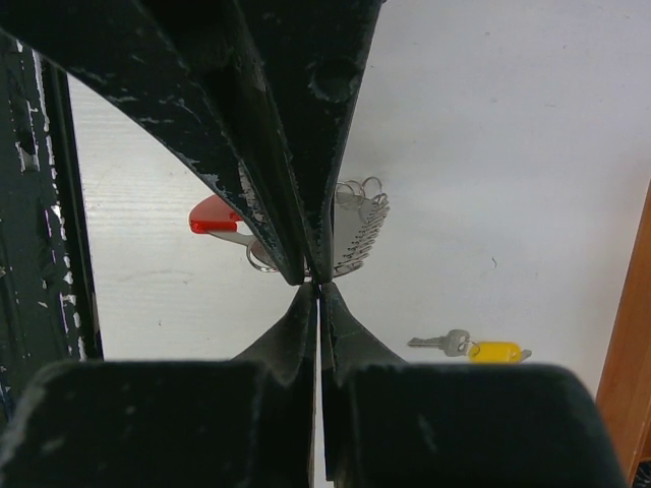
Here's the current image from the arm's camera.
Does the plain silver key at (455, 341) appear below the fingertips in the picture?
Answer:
Yes.
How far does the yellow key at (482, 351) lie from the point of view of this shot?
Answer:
It's about 0.341 m away.
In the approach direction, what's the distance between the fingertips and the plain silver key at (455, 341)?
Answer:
0.067 m ahead.
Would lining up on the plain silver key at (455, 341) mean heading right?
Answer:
yes
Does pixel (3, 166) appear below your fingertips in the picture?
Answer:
No.
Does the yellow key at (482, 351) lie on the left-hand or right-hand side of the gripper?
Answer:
I'd say right.
